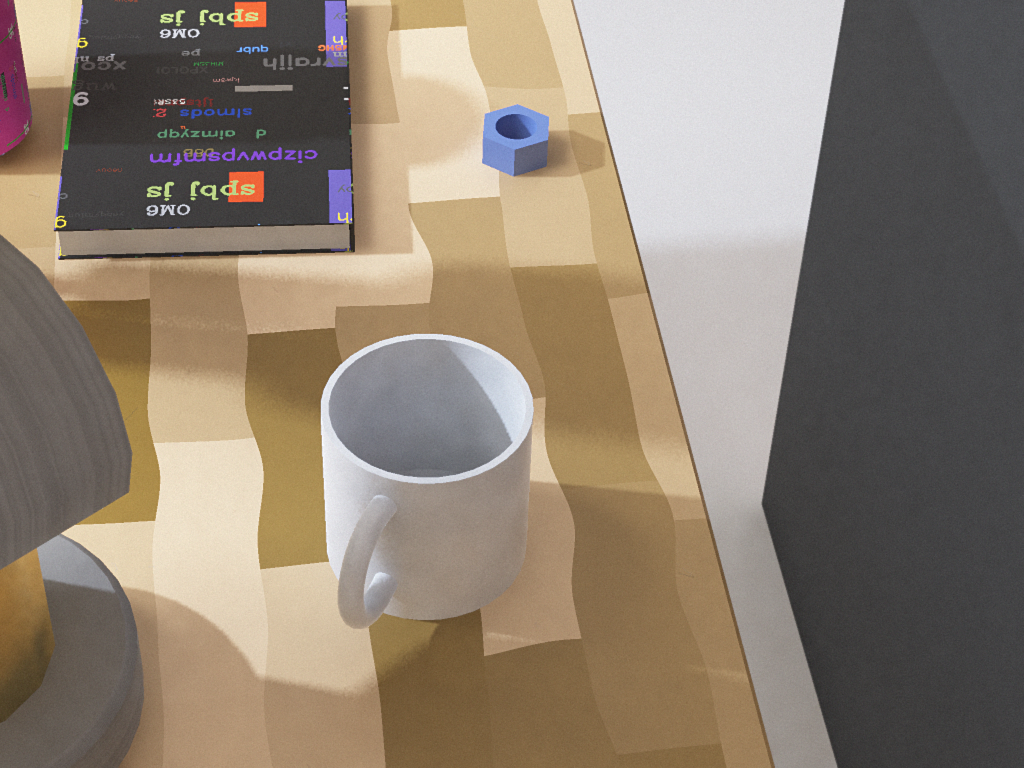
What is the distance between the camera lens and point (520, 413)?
2.730 feet

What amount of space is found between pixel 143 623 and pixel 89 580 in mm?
39

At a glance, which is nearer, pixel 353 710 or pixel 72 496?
pixel 72 496

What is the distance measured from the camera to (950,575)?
144.7cm

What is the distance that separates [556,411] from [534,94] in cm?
23.2

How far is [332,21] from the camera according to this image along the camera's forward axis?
110.3cm

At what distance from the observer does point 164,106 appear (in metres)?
1.046

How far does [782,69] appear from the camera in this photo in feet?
8.212

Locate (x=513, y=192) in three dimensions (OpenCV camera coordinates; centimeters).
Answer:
(0.1, -9.4, 103.5)

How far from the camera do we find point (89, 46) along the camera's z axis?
1.080 m

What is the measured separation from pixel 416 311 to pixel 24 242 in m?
0.191

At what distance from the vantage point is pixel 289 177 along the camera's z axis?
1.009 metres

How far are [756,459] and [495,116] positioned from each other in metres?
1.041

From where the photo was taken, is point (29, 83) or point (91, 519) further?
point (29, 83)

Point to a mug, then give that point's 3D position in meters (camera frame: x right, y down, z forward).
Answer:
(432, 520), at (-0.030, 0.052, 0.800)

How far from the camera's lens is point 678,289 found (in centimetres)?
221.6

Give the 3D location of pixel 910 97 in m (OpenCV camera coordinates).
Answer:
(0.275, -0.198, 1.463)

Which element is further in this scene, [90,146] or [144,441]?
[90,146]
